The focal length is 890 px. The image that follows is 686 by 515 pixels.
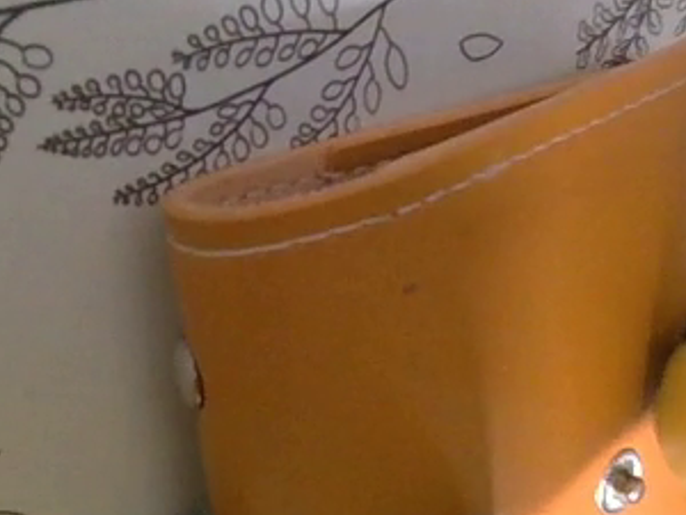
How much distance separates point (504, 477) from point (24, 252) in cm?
5.4

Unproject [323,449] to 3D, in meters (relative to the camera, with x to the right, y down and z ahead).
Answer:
(-0.002, 0.017, 0.081)

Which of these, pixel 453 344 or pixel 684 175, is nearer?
pixel 453 344

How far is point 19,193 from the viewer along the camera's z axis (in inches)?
2.75

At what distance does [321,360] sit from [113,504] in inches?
1.03

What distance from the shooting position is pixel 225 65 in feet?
0.257

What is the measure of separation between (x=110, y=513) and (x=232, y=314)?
0.084 feet

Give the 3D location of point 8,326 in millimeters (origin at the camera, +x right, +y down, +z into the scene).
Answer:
(-28, 6, 73)

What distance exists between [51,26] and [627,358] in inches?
2.94

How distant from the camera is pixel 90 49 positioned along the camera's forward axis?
2.75 inches

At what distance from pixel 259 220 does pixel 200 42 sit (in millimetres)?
17

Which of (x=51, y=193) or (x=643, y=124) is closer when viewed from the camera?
(x=51, y=193)

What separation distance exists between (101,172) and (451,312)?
3.3 cm

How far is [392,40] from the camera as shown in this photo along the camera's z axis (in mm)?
90

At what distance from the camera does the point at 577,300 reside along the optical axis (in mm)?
95

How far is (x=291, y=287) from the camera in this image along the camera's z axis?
74 mm

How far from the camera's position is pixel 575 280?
0.094 metres

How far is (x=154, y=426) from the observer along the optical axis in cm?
8.6

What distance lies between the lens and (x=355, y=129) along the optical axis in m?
0.090

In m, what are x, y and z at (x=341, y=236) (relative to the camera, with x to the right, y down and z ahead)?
(0.000, -0.002, 0.073)

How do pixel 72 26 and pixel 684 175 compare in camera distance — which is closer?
pixel 72 26
